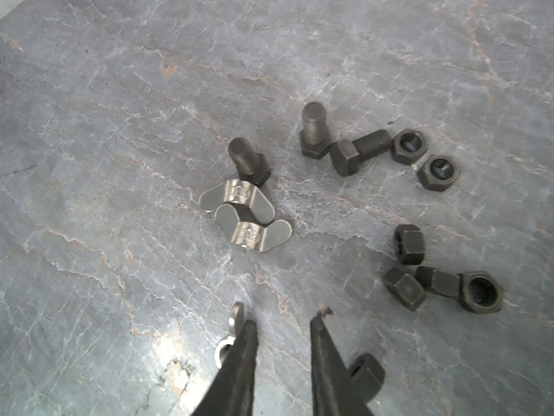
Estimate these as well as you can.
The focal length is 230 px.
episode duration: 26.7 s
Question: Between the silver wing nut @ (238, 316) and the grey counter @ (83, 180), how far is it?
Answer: Approximately 189 millimetres

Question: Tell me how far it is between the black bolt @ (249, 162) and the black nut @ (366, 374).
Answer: Approximately 133 millimetres

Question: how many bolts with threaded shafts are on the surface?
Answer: three

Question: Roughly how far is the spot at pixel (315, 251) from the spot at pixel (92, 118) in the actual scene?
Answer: Approximately 256 millimetres

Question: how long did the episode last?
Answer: 26.7 s

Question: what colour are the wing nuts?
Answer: silver

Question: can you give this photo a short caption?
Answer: loose nuts and bolts on a marbled surface

